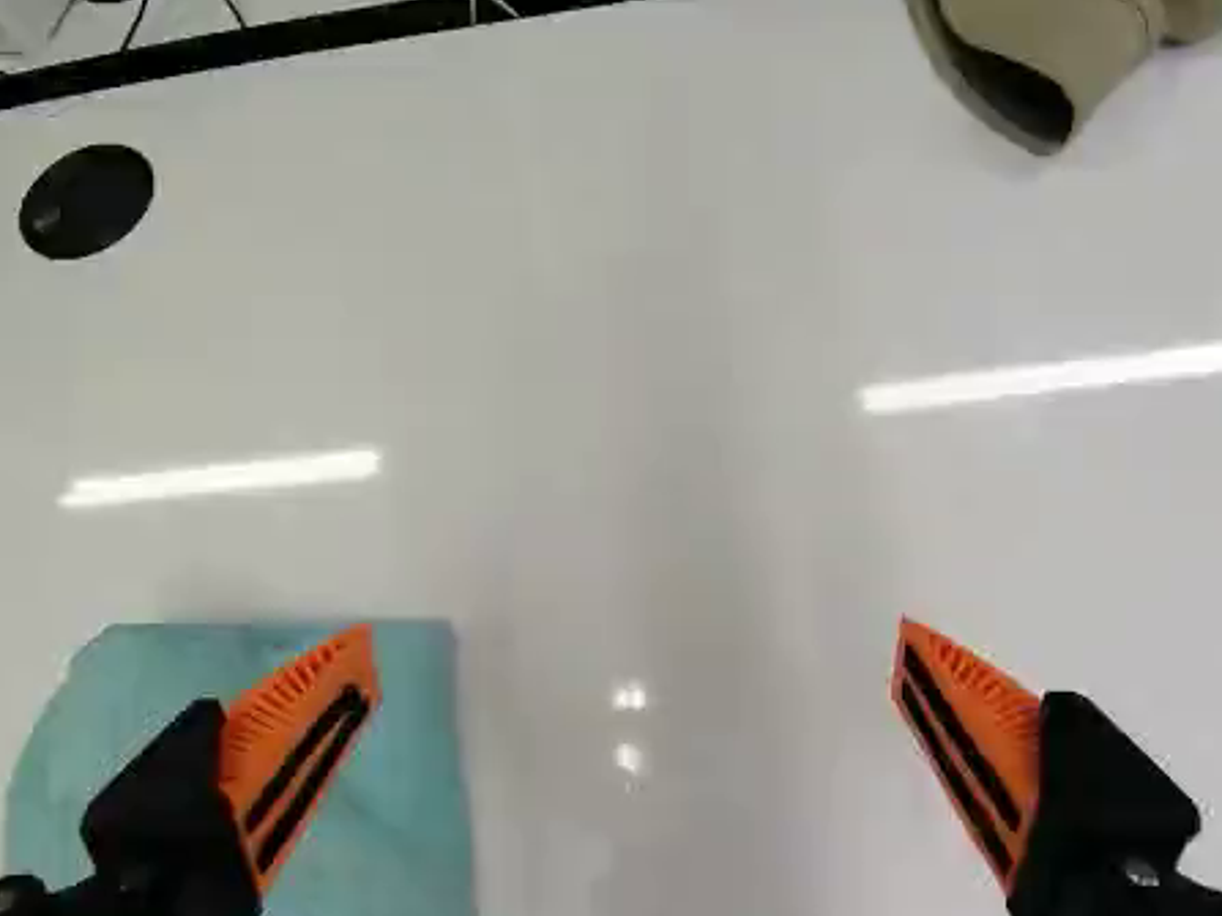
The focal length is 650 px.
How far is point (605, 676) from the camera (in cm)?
31.0
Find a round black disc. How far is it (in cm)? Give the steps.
Position in the image: (86, 206)
Opposite edges: (21, 234), (153, 168)
Span in the image = √((153 − 21)² + (234 − 168)²) = 148 px
Actual span ≈ 9.3 cm
Depth = focal length × actual span ÷ span in the image = 650 × 9.3 ÷ 148 = 40.8 cm
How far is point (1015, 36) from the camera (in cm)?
37.5
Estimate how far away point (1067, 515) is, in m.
0.318
